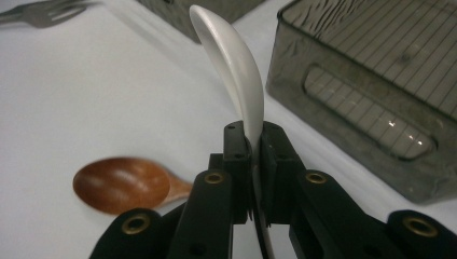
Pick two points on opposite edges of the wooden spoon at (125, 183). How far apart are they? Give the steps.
Physical size: about 6.7 cm
Edge pixels: (76, 193), (175, 175)
Apparent size = sqrt((175 - 76)^2 + (193 - 175)^2) = 101 px
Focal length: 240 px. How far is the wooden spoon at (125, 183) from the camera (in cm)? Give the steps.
Distance = focal length * physical size / apparent size = 240 * 6.7 / 101 = 15.9 cm
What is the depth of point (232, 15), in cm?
25.4
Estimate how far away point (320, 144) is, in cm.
19.0
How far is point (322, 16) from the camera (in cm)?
20.7
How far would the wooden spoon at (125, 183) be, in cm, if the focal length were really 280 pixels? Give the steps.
Distance = focal length * physical size / apparent size = 280 * 6.7 / 101 = 18.6 cm
